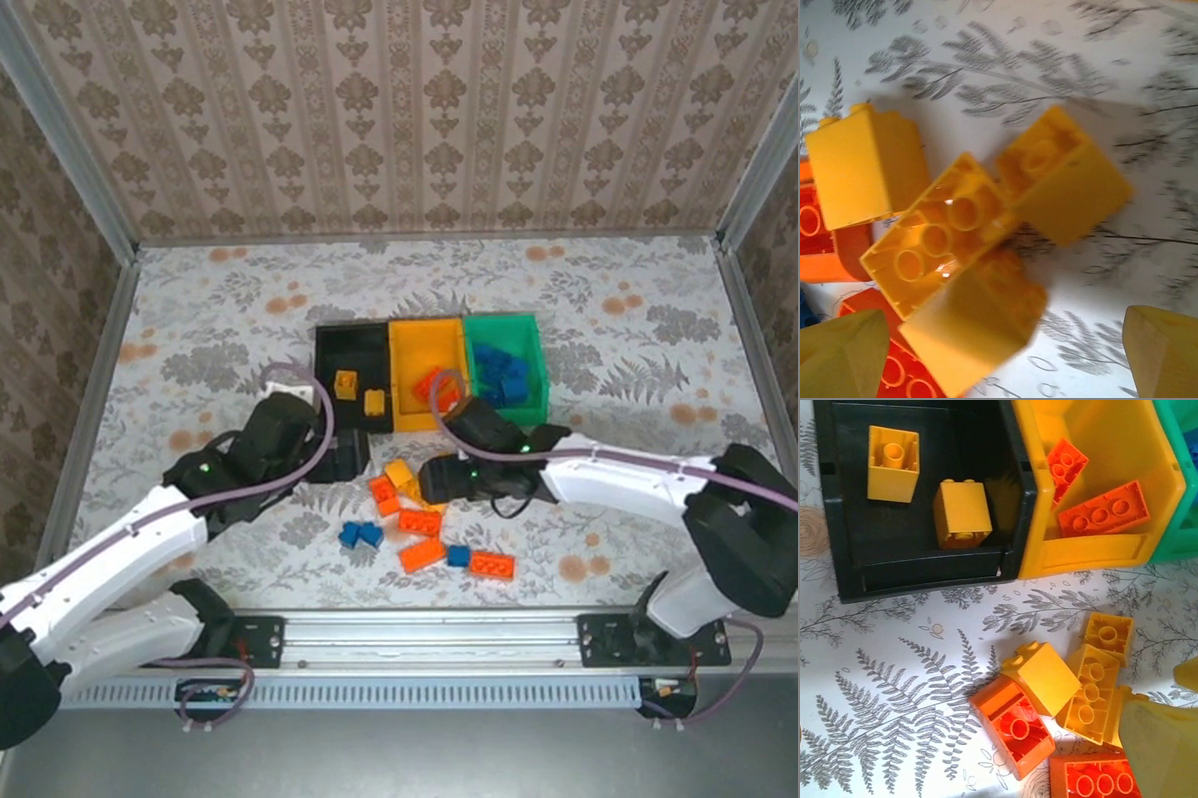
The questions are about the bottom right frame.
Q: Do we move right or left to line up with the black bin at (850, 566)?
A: left
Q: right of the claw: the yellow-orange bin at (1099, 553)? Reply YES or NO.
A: YES
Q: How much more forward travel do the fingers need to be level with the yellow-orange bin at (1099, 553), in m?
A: 0.165
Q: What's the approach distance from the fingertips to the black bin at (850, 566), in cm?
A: 10.0
